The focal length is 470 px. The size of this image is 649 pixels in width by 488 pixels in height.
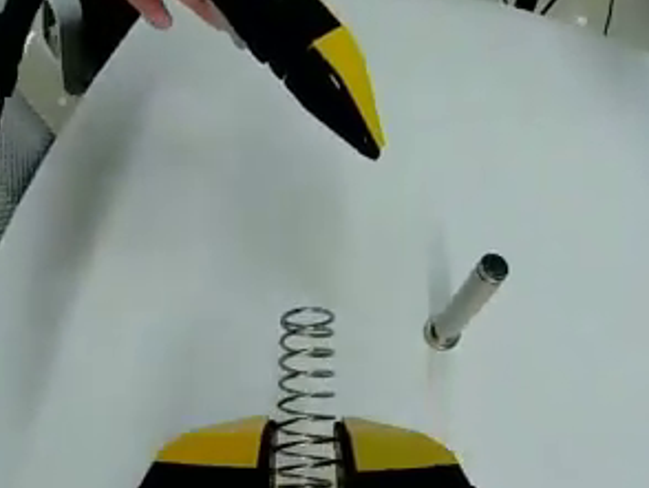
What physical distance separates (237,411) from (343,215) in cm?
11.4

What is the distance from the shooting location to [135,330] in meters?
0.19

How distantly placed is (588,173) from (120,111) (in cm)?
32.3

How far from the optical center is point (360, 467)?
0.09 metres

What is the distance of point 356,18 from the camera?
38.3 cm

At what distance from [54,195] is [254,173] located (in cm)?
11.3

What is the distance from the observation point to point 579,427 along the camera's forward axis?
0.18 metres

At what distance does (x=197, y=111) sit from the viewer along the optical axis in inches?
10.96

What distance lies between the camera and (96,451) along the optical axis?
0.500 ft

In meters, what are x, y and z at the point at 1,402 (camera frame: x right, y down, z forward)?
(-0.134, 0.068, 0.154)

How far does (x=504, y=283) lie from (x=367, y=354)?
85 mm

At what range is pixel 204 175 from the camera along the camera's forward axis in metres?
0.25

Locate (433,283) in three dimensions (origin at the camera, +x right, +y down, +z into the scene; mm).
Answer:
(53, 19, 222)

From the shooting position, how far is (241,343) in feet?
0.63

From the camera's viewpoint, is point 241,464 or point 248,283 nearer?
point 241,464

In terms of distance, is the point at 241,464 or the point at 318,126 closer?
the point at 241,464

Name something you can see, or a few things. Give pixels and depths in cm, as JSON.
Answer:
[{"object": "pin", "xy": [466, 301], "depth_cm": 17.2}]
